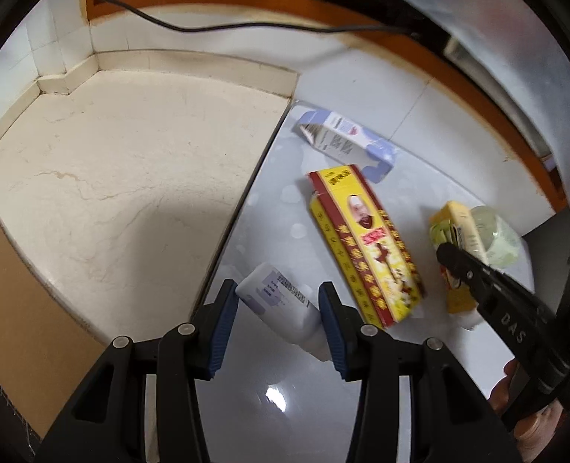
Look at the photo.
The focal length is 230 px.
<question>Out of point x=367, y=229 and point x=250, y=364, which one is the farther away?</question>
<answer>point x=367, y=229</answer>
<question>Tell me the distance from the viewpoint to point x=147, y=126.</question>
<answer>about 8.0 in</answer>
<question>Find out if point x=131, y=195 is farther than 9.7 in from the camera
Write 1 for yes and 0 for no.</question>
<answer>0</answer>
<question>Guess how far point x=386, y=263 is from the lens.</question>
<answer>about 6.4 in</answer>
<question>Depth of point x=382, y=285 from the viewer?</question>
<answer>about 6.1 in</answer>
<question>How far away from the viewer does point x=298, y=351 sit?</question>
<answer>about 5.8 in</answer>
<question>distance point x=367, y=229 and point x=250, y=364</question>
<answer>about 5.2 in</answer>
